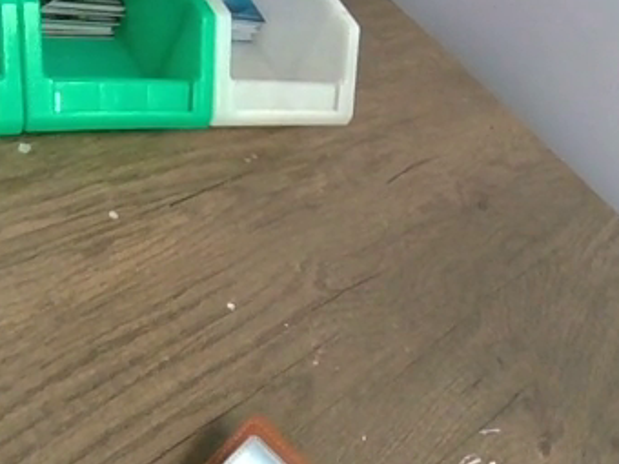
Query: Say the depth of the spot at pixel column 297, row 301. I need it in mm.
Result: 431 millimeters
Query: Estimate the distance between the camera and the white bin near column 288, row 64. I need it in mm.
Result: 563 millimeters
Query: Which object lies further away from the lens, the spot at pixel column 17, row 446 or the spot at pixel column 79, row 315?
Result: the spot at pixel column 79, row 315
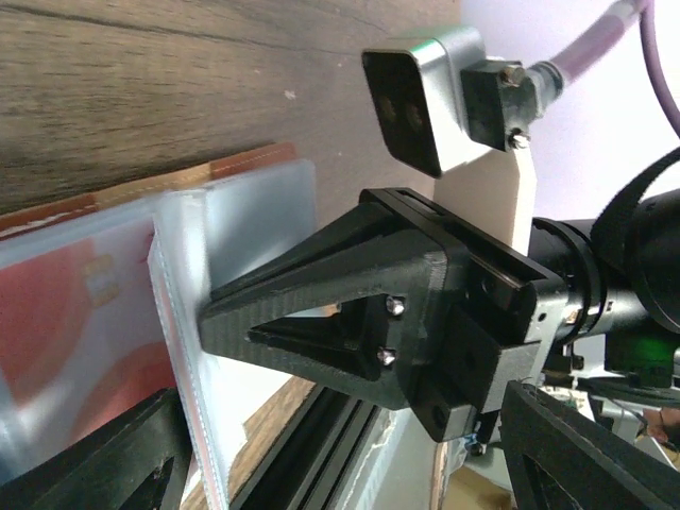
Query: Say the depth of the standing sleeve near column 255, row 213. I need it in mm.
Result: 161 millimeters
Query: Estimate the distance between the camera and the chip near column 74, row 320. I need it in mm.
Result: 95 millimeters
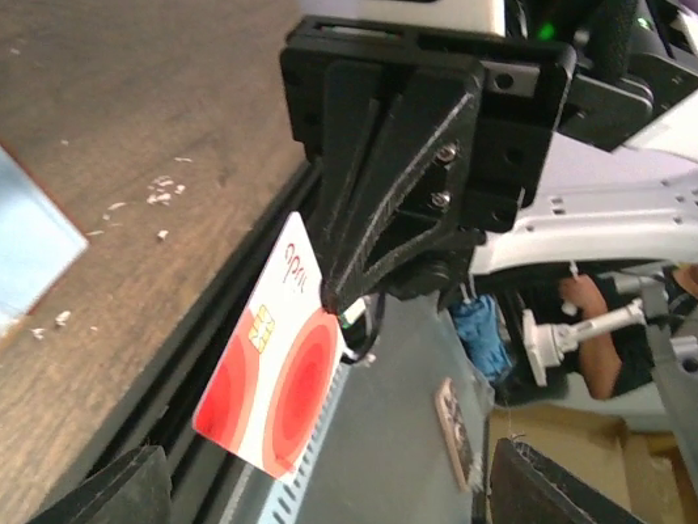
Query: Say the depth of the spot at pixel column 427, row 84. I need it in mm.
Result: 164 millimeters
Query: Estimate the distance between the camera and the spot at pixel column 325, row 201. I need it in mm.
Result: 156 millimeters
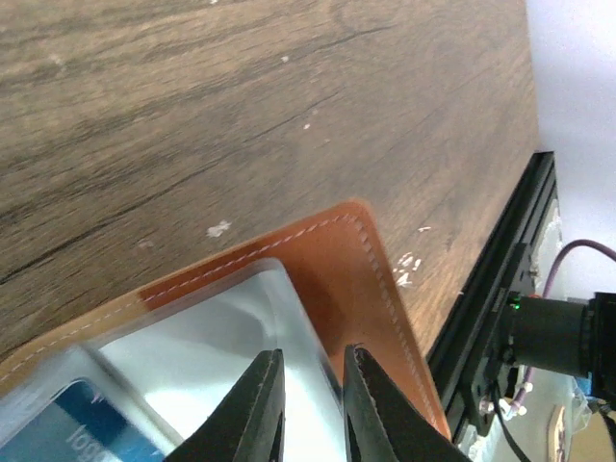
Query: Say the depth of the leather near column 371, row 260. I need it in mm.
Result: 112 millimeters
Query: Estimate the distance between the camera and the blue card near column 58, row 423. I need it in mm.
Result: 80 millimeters
